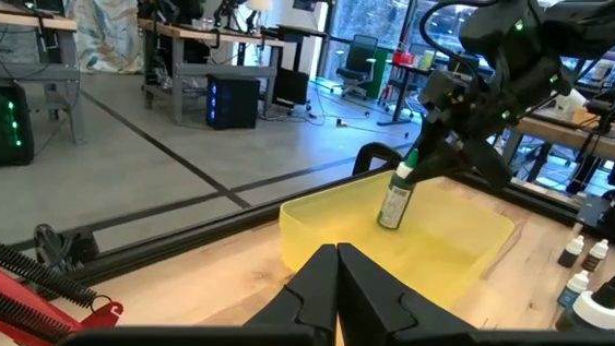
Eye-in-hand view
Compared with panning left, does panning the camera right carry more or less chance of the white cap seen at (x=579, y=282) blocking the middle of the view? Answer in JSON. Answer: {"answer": "more"}
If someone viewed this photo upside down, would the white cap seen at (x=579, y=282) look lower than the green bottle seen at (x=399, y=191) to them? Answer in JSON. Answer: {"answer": "no"}
